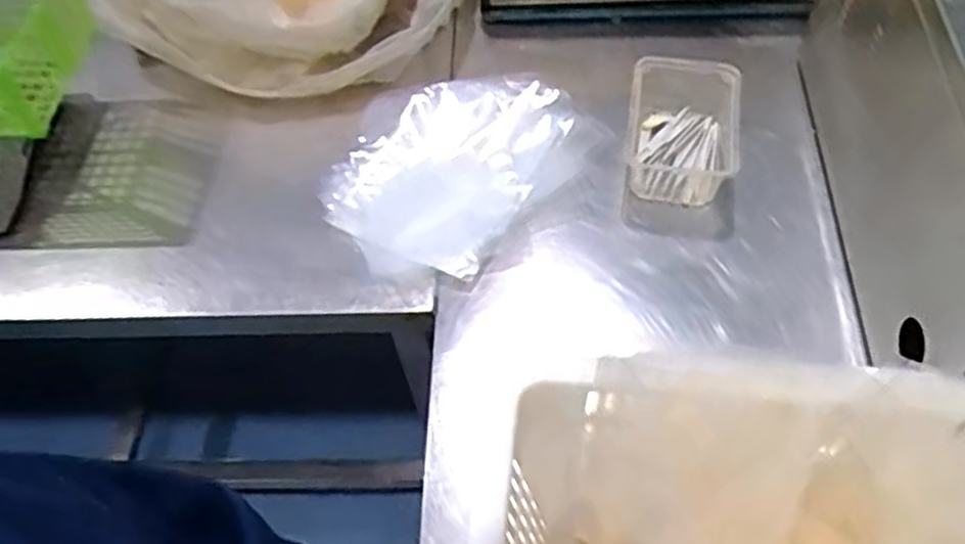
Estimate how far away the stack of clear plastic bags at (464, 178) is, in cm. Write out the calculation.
Endpoints: (510, 79), (393, 257)
Real size ≈ 24.7 cm
Size in the image = sqrt((510 - 393)^2 + (257 - 79)^2) = 213 px
Focal length ≈ 760 px
Distance = focal length * real size / size in the image = 760 * 24.7 / 213 = 88.1 cm
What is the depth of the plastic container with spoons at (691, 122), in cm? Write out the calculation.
Endpoints: (685, 58), (685, 207)
Real size ≈ 16.8 cm
Size in the image = 207 - 58 = 149 px
Distance = focal length * real size / size in the image = 760 * 16.8 / 149 = 85.7 cm
